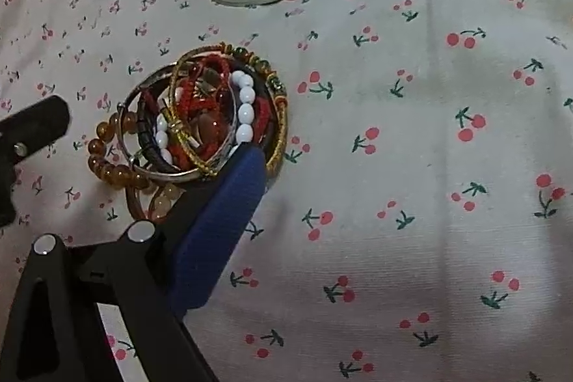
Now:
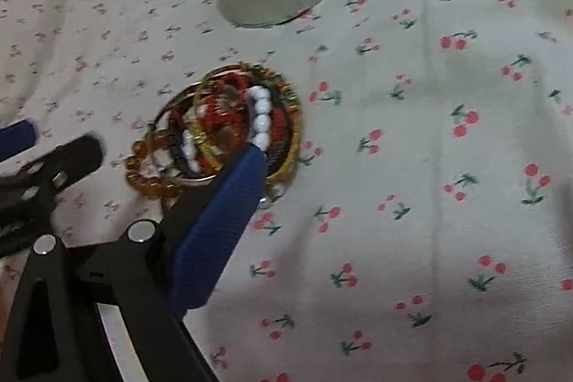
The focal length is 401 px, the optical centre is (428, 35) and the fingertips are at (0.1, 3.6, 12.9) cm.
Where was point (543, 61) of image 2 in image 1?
[556, 67]
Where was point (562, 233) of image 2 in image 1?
out of view
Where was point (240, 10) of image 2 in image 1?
out of view
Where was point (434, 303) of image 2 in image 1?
[443, 321]
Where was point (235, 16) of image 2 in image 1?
out of view
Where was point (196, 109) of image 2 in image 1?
[172, 92]
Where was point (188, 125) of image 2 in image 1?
[163, 110]
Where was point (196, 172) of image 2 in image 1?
[169, 163]
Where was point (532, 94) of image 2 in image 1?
[544, 101]
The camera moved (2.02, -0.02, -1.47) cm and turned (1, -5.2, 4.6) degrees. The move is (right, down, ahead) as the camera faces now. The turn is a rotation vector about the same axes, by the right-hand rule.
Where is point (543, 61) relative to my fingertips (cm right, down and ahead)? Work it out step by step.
Same point in image 1: (556, 67)
Lens distortion: small
With the camera's turn undone = (556, 67) rotated by (-1, 5.2, -4.6) degrees = (600, 63)
Shift in x = 600 - 543 = 57 px
Pixels from centre = 600 - 428 = 172 px
Depth = (focal length × move right - pixels from centre × move ahead) / shift = (401 × 2.02 - 172 × (-1.47)) / 57 = (810.02 - (-252.84)) / 57 = 1062.86 / 57 = 18.6 cm
Right of the camera ≈ 5.5 cm
Down from the camera ≈ 1.2 cm
From the fingertips = (right, down, depth) - fingertips = (5.5, 1.2, 18.6) - (0.1, 3.6, 12.9) = (5.4, -2.4, 5.7) cm
Between the fingers? no
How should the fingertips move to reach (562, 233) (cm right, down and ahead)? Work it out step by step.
Same point in image 1: out of view, so can't triangulate
Depth by eye ≈ 12.8 cm
Right of the camera ≈ 4.9 cm
Down from the camera ≈ 7.2 cm
From the fingertips = (right, down, depth) - fingertips = (4.9, 7.2, 12.8) - (0.1, 3.6, 12.9) = (4.8, 3.6, -0.1) cm
Between the fingers? no
